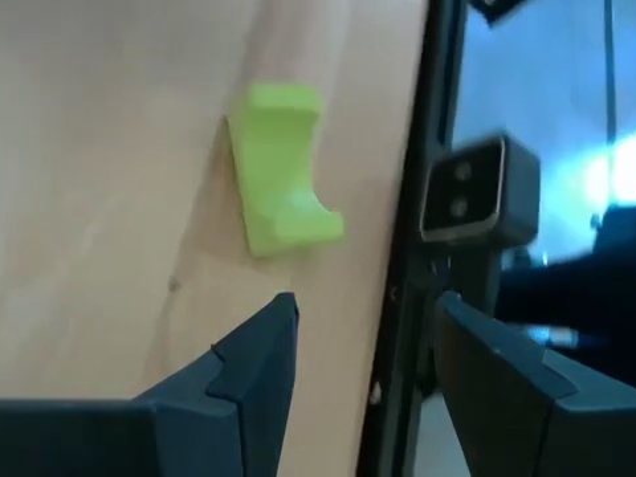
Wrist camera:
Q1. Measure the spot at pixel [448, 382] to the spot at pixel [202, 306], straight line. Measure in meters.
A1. 0.103

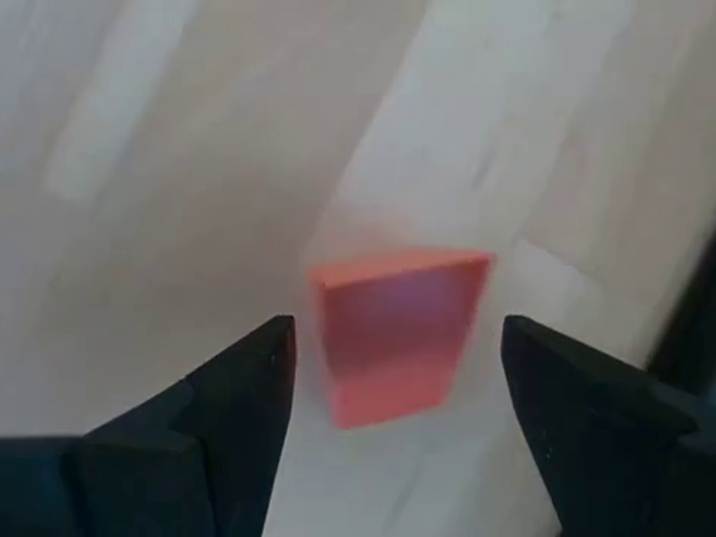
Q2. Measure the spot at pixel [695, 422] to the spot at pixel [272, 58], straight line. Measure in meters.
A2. 0.107

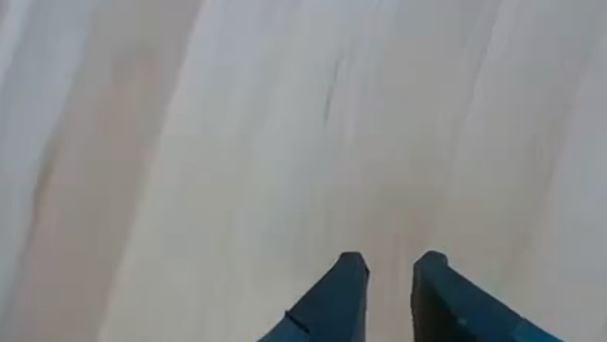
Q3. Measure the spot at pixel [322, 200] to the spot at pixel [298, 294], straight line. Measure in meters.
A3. 0.047

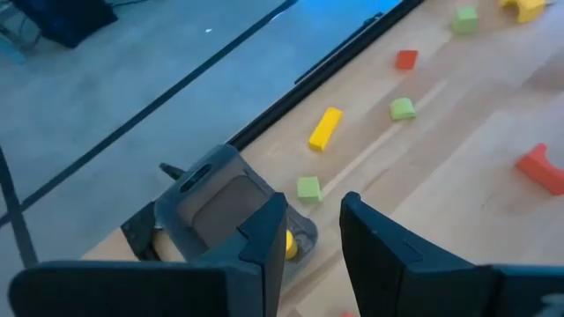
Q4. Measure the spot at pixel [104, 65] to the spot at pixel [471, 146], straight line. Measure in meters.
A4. 2.161

